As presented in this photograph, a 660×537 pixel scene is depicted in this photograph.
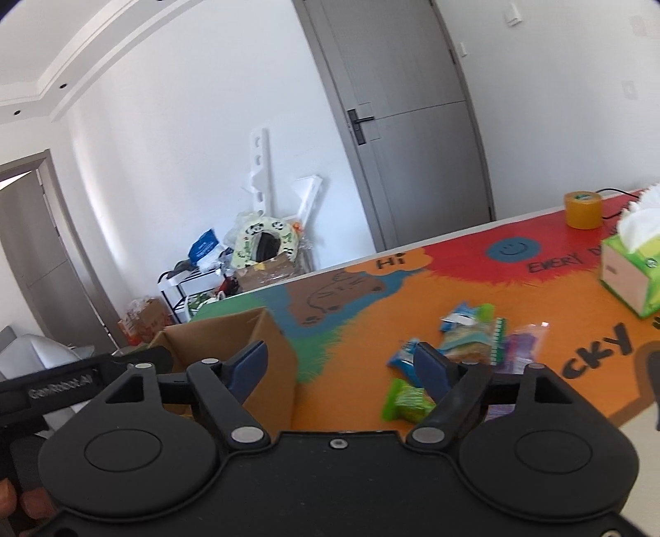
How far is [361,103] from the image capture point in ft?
5.48

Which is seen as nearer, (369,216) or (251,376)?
(251,376)

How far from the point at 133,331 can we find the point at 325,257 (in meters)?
1.81

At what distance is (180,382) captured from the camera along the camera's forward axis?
0.08m

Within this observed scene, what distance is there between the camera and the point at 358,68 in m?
1.57

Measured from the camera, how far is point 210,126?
5.744ft

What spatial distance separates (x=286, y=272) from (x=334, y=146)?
32.25 inches

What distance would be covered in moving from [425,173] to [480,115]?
1.734ft

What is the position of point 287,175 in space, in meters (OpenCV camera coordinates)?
(-0.329, -0.617, 1.874)

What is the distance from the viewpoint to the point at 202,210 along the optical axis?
200.0 centimetres

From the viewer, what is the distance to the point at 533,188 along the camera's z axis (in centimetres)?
123.6

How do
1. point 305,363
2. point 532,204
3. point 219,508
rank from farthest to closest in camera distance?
1. point 532,204
2. point 305,363
3. point 219,508

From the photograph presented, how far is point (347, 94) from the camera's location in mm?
1648

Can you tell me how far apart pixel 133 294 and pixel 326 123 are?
220.2 centimetres

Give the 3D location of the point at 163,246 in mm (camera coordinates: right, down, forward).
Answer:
(-1375, -207, 2142)

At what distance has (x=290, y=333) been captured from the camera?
1.445 ft

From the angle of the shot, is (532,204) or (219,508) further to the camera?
(532,204)

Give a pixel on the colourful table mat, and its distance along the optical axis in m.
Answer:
(351, 331), 0.401 m
